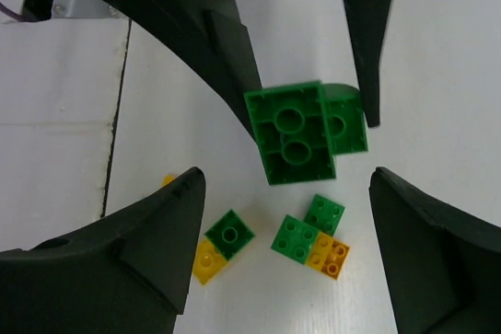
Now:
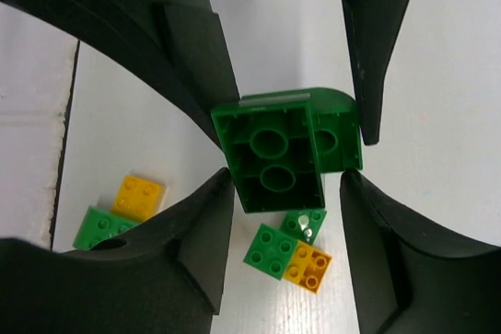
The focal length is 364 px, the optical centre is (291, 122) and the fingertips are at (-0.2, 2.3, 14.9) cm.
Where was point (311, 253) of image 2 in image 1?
[332, 243]
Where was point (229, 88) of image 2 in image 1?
[255, 83]
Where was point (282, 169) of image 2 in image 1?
[300, 143]
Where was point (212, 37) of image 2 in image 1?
[242, 42]
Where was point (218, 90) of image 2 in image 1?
[247, 83]
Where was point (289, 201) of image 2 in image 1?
[306, 172]
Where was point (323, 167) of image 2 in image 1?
[335, 149]
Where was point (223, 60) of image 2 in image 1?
[251, 60]
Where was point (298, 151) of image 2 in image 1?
[313, 126]
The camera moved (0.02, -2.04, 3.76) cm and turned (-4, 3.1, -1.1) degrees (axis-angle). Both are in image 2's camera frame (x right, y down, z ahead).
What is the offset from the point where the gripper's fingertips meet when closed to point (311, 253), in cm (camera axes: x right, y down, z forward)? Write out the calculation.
Same point in image 1: (332, 243)
Lens distortion: small
With the camera's turn undone = (332, 243) rotated by (4, -3.1, 1.1) degrees = (309, 215)
Disparity in y = 215 − 253 = -38 px
Pixels from centre = 215 − 122 = 93 px
Depth = (focal length × move down − pixels from centre × move ahead) / disparity = (364 × (-2.04) − 93 × 3.76) / (-38) = (-742.56 − 349.68) / (-38) = -1092.24 / (-38) = 28.7 cm
Right of the camera = (x − centre x) × depth / focal length = (311 − 291) × 28.7 / 364 = 1.6 cm
Down from the camera = (y − centre y) × depth / focal length = (253 − 122) × 28.7 / 364 = 10.3 cm
Offset = (right, down, depth) − fingertips = (1.6, 10.3, 28.7) − (-0.2, 2.3, 14.9) = (1.8, 8.0, 13.8) cm
If I closed now, would that point be between the fingertips? no
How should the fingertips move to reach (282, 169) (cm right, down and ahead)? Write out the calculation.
Same point in image 1: (300, 143)
Lens distortion: small
With the camera's turn undone = (300, 143) rotated by (4, -3.1, 1.1) degrees = (280, 118)
Disparity in y = 118 − 169 = -51 px
Pixels from centre = 118 − 122 = -4 px
Depth = (focal length × move down − pixels from centre × move ahead) / disparity = (364 × (-2.04) − (-4) × 3.76) / (-51) = (-742.56 − (-15.04)) / (-51) = -727.52 / (-51) = 14.3 cm
Right of the camera = (x − centre x) × depth / focal length = (282 − 291) × 14.3 / 364 = -0.4 cm
Down from the camera = (y − centre y) × depth / focal length = (169 − 122) × 14.3 / 364 = 1.8 cm
Offset = (right, down, depth) − fingertips = (-0.4, 1.8, 14.3) − (-0.2, 2.3, 14.9) = (-0.2, -0.5, -0.6) cm
If I closed now, would that point be between the fingertips? yes
